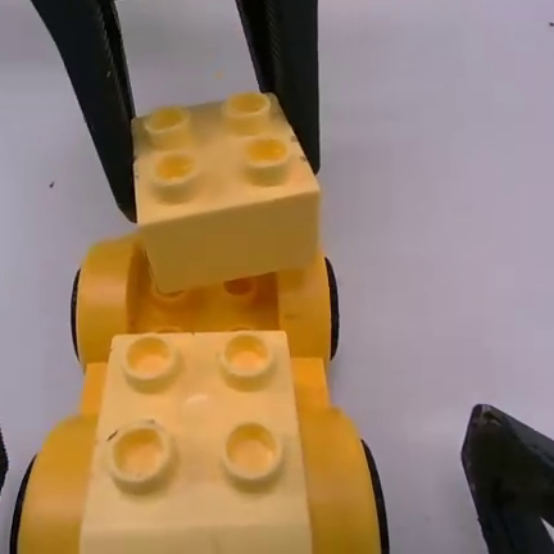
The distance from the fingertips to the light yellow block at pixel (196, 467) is 1 in.
